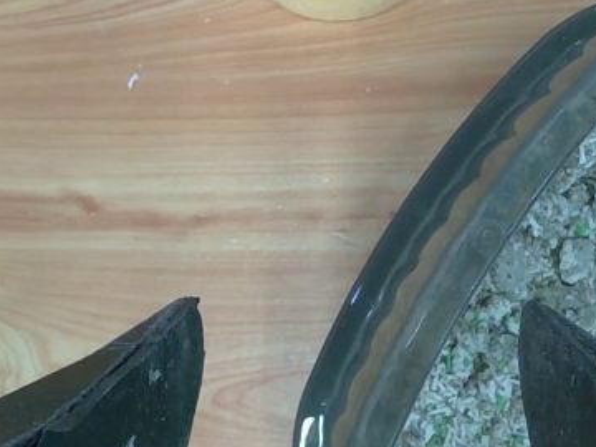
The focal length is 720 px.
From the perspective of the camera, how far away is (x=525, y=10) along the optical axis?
0.330m

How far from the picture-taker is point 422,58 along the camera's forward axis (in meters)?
0.336

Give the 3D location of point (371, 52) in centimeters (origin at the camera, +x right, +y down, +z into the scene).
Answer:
(3.6, -8.2, 34.0)

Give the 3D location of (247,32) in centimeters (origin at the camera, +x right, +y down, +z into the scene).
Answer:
(-2.3, -9.3, 35.1)

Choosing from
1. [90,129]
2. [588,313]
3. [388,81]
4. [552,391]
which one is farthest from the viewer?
[90,129]

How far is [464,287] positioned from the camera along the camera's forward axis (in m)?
0.211

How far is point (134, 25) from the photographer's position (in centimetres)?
36.1

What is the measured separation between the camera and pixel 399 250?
235mm

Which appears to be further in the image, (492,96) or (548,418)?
(492,96)

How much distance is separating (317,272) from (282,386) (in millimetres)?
55

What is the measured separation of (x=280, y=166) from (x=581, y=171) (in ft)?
0.449

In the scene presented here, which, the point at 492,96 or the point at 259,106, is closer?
the point at 492,96

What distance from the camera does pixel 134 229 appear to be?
1.150 feet

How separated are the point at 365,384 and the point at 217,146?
16.6 cm

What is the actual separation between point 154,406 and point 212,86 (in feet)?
0.838

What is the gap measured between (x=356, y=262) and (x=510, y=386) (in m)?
0.088

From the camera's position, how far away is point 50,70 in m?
0.366

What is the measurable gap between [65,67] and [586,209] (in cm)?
25.7

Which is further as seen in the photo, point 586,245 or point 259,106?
point 259,106

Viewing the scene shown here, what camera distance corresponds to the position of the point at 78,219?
355 mm

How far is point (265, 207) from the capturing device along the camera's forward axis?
0.341 meters

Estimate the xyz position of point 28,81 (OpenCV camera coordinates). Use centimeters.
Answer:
(-13.2, -7.0, 36.7)

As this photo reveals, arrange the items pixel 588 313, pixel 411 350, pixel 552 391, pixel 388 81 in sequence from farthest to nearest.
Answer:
pixel 388 81 → pixel 588 313 → pixel 411 350 → pixel 552 391
